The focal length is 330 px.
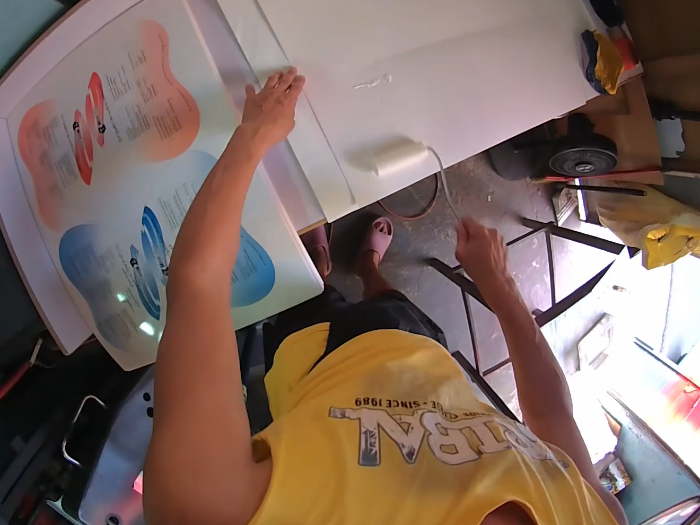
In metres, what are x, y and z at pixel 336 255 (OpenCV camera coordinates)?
(-0.063, -0.034, 1.476)

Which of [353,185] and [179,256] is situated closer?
[179,256]

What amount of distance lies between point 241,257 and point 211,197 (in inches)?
8.61

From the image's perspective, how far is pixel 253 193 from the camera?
543 millimetres

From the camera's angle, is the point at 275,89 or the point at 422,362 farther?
the point at 275,89

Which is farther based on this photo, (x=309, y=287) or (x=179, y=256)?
(x=309, y=287)

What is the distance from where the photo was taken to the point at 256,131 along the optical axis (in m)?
0.418

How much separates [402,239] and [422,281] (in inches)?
9.46

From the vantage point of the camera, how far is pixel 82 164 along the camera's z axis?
451mm

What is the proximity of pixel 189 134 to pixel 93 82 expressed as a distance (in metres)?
0.256

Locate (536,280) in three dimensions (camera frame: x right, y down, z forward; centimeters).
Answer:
(108.6, 11.9, 166.3)

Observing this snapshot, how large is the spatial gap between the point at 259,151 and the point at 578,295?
983 millimetres

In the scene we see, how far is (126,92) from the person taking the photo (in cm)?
42.9

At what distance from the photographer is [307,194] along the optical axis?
58.4cm

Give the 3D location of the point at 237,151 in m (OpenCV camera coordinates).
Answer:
(-0.148, -0.147, 0.397)

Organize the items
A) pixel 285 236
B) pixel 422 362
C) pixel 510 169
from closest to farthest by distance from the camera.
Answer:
pixel 422 362 → pixel 285 236 → pixel 510 169

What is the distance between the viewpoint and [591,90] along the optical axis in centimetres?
61.4

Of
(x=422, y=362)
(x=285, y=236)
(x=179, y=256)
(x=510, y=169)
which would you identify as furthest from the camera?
(x=510, y=169)

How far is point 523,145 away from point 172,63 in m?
1.514

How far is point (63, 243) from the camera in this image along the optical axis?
0.485m

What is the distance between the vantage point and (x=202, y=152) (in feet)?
1.636

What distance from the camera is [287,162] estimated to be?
0.554m

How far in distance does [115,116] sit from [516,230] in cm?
179.8
